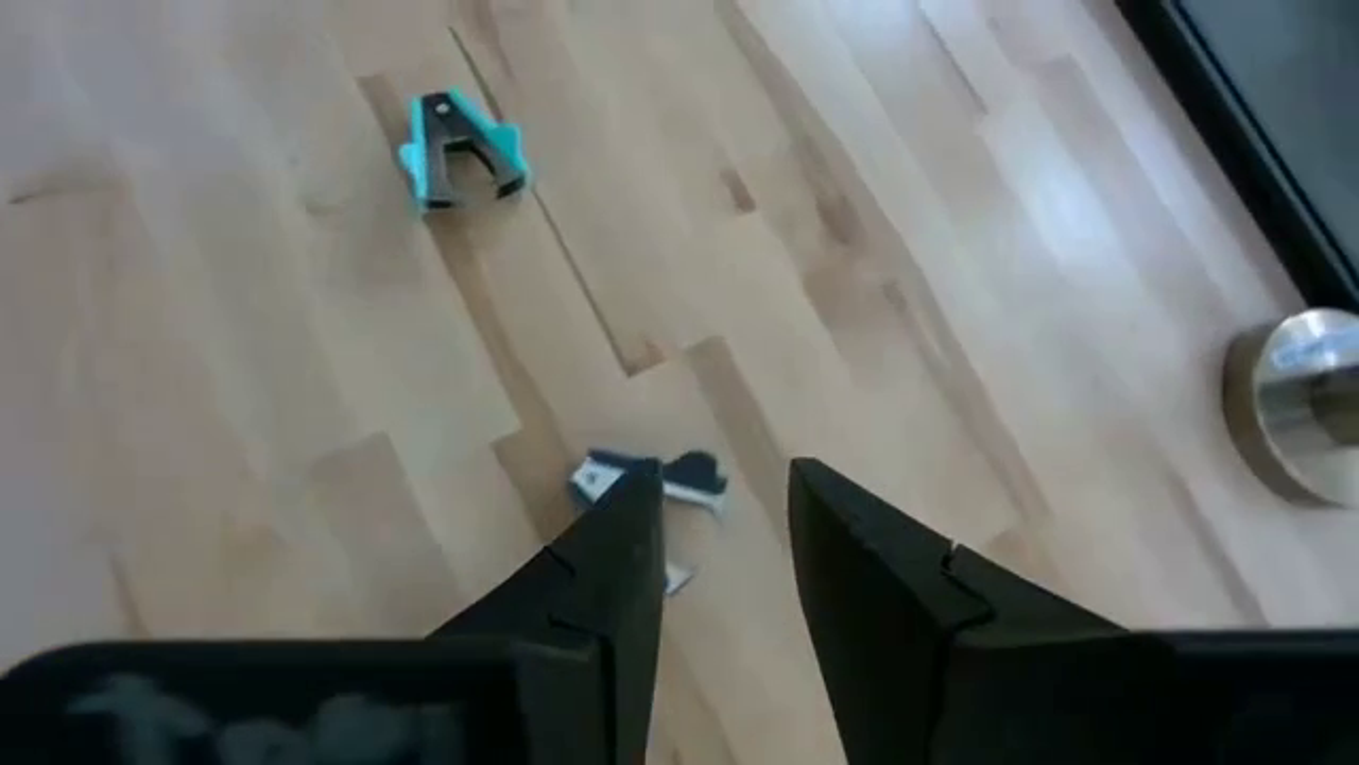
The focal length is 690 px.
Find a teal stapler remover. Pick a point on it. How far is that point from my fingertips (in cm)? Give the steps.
Where the fingertips would meet: pixel (743, 495), depth ≈ 10.9 cm
Teal stapler remover: pixel (455, 128), depth ≈ 26.5 cm
Forward = object depth - fingertip depth = 26.5 - 10.9 = 15.6 cm
Right of the fingertips ≈ -9.5 cm
Down from the fingertips ≈ -11.4 cm
Total distance = sqrt(forward^2 + right^2 + down^2) = sqrt(15.6^2 + (-9.5)^2 + (-11.4)^2) = 21.5 cm
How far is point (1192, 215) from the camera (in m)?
0.384
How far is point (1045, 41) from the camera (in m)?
0.380
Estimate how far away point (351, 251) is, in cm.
25.9
